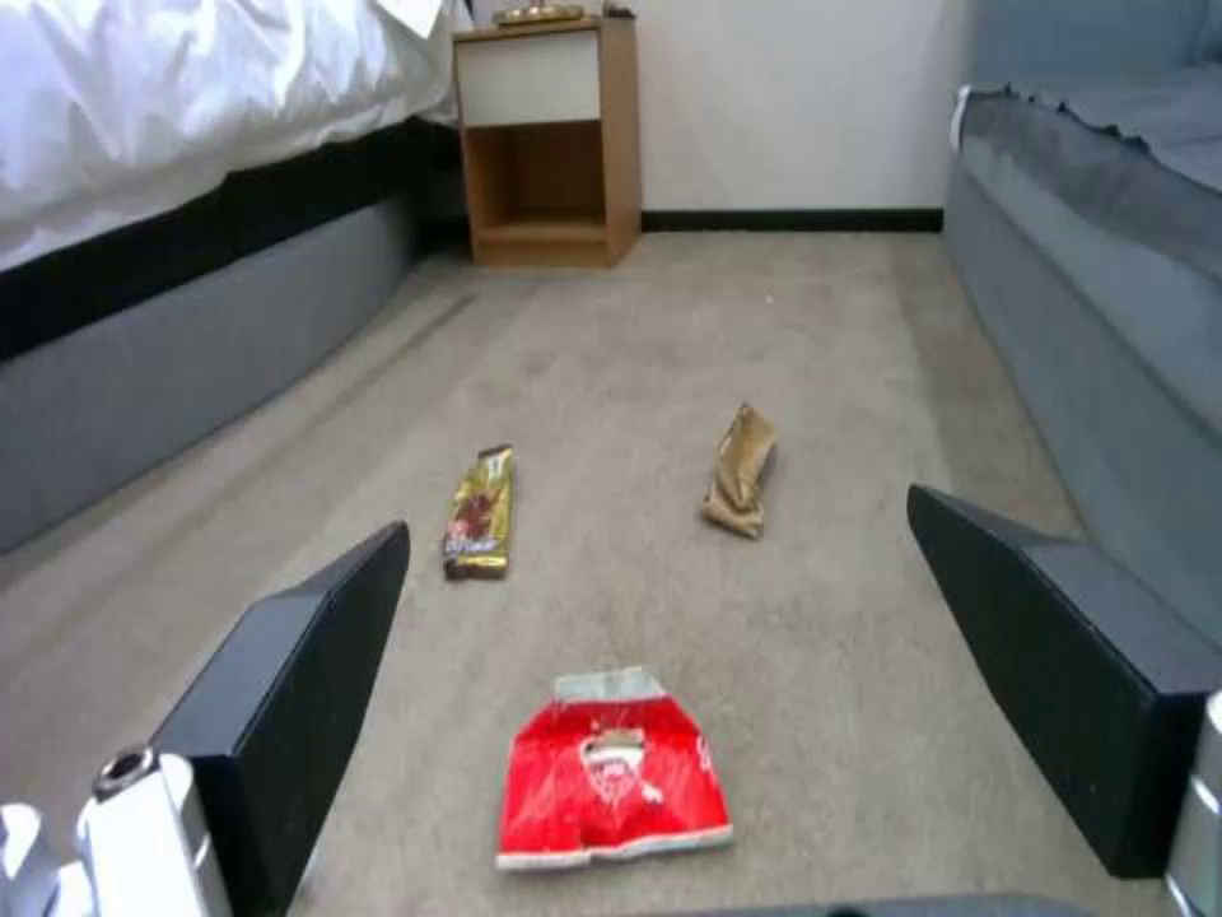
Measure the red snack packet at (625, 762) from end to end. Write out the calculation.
True size ≈ 15.1 cm
Edge pixels: (505, 780), (709, 751)
Size in pixels = √((709 - 505)² + (780 - 751)²) = 206 px
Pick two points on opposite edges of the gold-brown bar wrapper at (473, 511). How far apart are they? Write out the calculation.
True size ≈ 7.2 cm
Edge pixels: (451, 510), (510, 514)
Size in pixels = √((510 - 451)² + (514 - 510)²) = 59 px
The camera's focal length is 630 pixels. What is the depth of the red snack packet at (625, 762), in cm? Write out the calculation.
Depth = focal length × true size / size in pixels = 630 × 15.1 / 206 = 46.2 cm
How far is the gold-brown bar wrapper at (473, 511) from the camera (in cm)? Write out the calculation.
Depth = focal length × true size / size in pixels = 630 × 7.2 / 59 = 76.9 cm
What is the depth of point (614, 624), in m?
0.623
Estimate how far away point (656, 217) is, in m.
1.844
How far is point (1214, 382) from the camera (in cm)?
43.0
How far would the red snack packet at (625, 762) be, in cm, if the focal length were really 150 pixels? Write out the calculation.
Depth = focal length × true size / size in pixels = 150 × 15.1 / 206 = 11.0 cm
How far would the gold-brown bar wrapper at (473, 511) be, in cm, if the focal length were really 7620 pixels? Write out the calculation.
Depth = focal length × true size / size in pixels = 7620 × 7.2 / 59 = 929.9 cm
